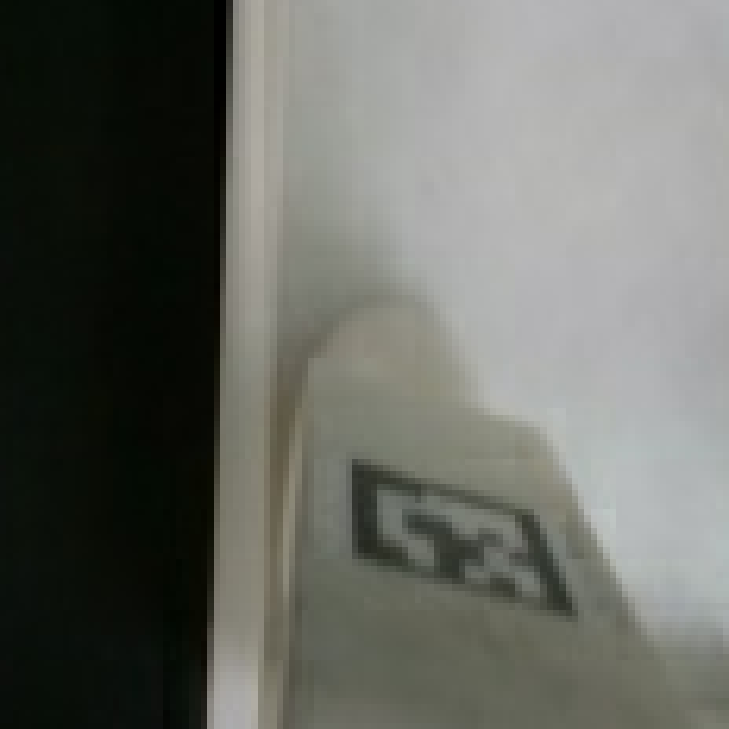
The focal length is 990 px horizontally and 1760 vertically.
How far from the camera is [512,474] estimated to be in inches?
4.45

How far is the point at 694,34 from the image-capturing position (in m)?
0.158

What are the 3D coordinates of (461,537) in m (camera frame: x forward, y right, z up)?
(0.093, 0.009, -0.009)

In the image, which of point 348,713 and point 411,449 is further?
point 411,449

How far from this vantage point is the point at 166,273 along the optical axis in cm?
15.9

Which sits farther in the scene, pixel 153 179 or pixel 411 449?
pixel 153 179

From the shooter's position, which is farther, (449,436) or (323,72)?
(323,72)

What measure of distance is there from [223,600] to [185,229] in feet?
0.115

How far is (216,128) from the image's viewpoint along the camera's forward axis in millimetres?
158

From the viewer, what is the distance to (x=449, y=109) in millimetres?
157

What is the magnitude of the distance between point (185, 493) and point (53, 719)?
30 millimetres

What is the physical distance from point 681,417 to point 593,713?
10.0 centimetres

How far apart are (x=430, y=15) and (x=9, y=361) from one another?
72 mm

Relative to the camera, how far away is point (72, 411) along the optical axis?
0.161 metres

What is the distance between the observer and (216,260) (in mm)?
159

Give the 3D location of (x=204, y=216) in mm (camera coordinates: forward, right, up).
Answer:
(159, -25, 13)

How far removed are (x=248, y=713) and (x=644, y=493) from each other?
69mm

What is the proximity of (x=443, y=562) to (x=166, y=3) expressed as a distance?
3.45 inches

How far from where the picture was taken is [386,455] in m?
0.109

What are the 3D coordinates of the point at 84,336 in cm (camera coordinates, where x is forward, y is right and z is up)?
(16.0, -4.4, 0.2)

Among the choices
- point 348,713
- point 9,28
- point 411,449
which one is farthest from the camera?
point 9,28

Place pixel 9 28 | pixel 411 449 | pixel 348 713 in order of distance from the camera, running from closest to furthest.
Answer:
pixel 348 713
pixel 411 449
pixel 9 28

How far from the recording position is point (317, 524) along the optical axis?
0.087 m
